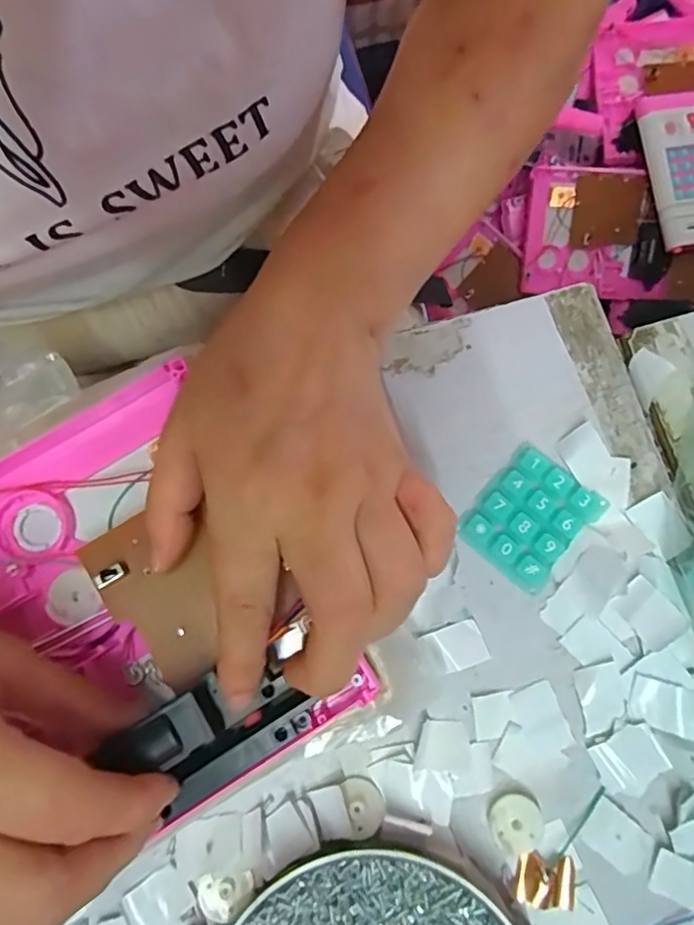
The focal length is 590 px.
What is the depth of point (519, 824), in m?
0.253
